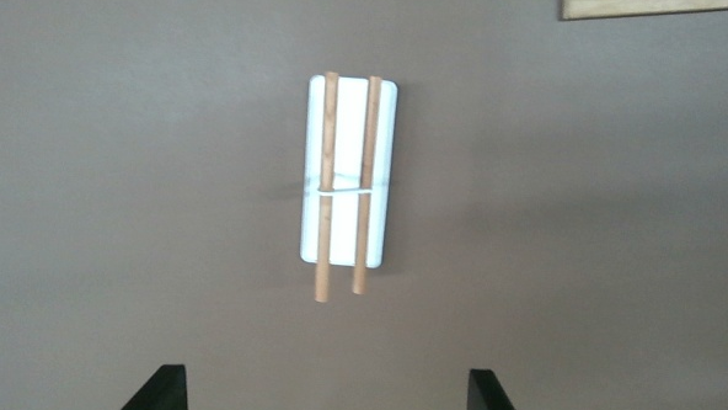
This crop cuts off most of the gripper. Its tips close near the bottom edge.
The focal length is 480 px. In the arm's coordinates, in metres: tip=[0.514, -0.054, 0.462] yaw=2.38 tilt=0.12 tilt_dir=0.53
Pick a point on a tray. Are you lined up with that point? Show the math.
Tray: pixel (348, 171)
Spot straight below the gripper: (359, 204)
Offset right in the image ~ -0.014 m
Offset up in the image ~ 0.031 m
Image right, in the arm's axes = (cos(yaw), sin(yaw)) = (cos(2.38), sin(2.38)) = (-0.724, 0.690)
Image up, in the arm's axes = (-sin(yaw), cos(yaw)) = (-0.690, -0.724)
Move = offset right * image right + offset up * image up = -0.014 * (-0.724, 0.690) + 0.031 * (-0.690, -0.724) = (-0.011, -0.032) m
New position = tip + move = (0.514, -0.054) + (-0.011, -0.032) = (0.503, -0.086) m
Length of the move = sqrt((-0.011)**2 + (-0.032)**2) = 0.034 m
Lined up (within 0.02 m)? 0.034 >= 0.02, so no
